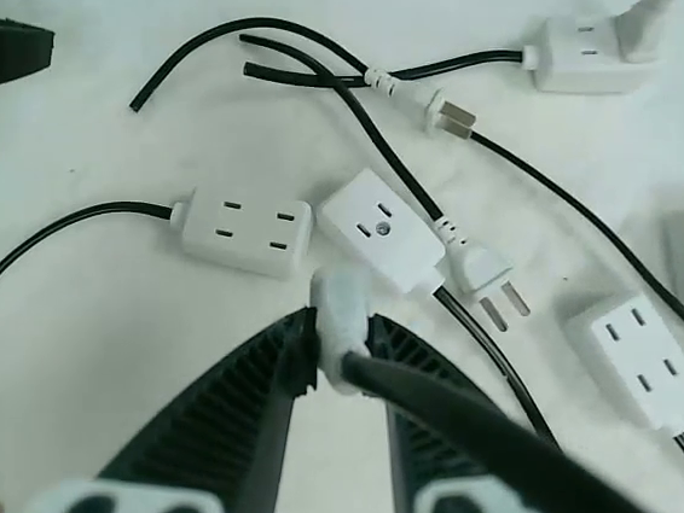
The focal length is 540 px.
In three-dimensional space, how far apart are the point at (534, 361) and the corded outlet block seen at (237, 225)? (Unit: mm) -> 136
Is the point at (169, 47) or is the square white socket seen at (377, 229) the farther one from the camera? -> point at (169, 47)
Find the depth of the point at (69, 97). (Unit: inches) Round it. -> 10
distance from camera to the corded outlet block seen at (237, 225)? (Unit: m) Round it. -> 0.23
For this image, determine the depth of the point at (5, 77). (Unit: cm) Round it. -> 16
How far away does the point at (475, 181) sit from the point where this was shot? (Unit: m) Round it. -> 0.24
